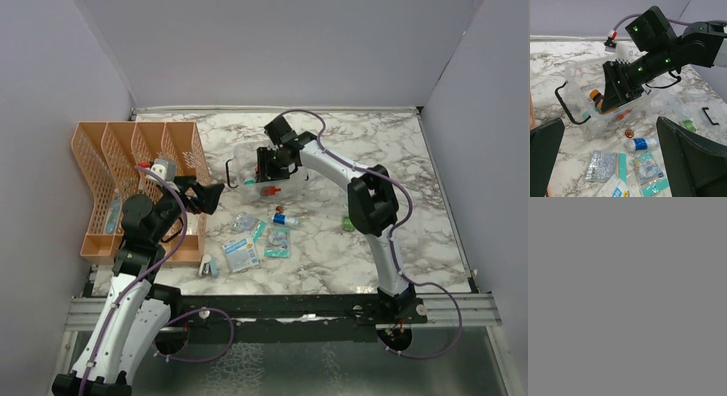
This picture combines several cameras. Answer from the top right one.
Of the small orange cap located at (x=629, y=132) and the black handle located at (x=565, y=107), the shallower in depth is the black handle.
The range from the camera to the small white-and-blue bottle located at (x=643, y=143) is 42.4 centimetres.
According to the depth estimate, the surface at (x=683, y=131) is 10.7 centimetres from the camera.
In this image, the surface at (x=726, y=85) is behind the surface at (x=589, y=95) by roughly 34.2 centimetres.
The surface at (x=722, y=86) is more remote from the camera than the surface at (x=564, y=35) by 17.6 centimetres.
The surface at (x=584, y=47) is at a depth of 63.0 centimetres.
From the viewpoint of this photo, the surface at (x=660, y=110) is 57.7 centimetres away.
